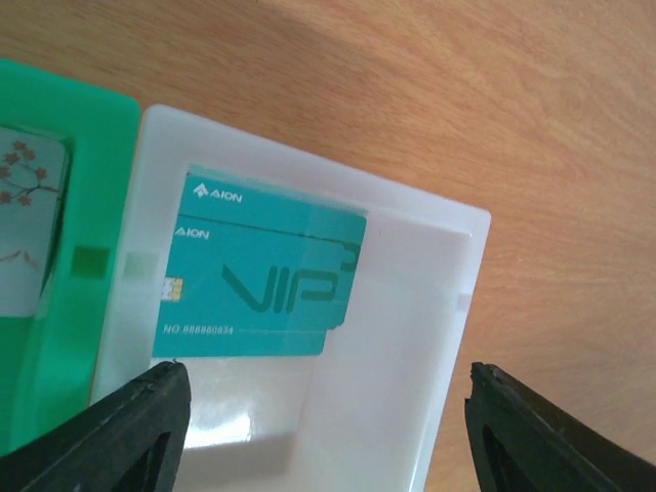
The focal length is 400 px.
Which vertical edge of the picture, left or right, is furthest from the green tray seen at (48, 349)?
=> Right
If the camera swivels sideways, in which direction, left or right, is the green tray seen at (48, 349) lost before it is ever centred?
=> Right
